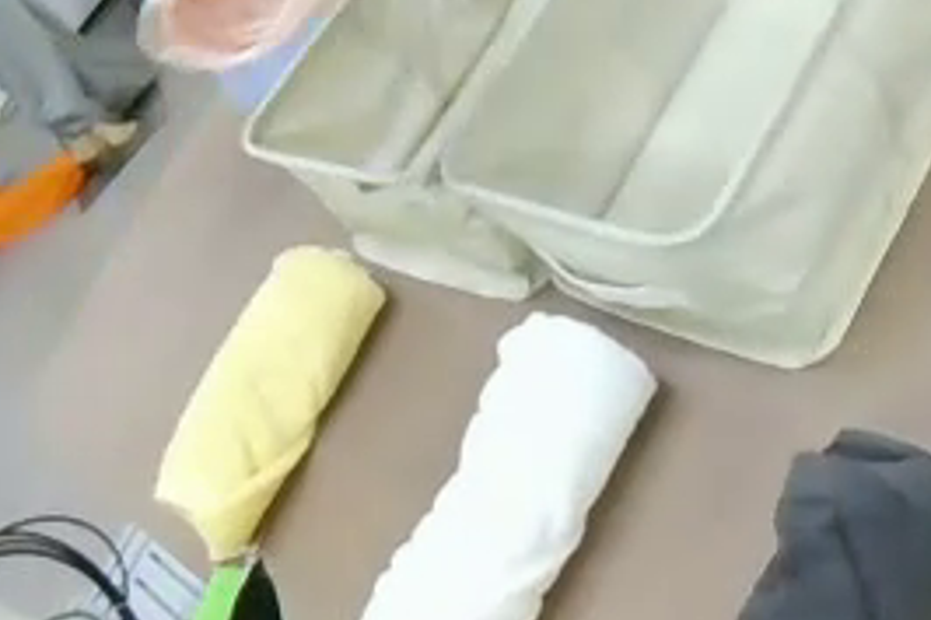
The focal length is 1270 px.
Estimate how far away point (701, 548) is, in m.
0.658
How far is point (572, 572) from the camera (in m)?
0.693
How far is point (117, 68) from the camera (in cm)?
369.7
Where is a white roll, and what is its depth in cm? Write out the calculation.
Position in the image: (460, 590)
Edge pixels: (444, 483), (574, 545)
Apparent span = √((574 - 444)² + (545 - 483)²) = 144 px
Physical span ≈ 7.8 cm
Distance = focal length · physical span / apparent span = 1270 · 7.8 / 144 = 68.8 cm
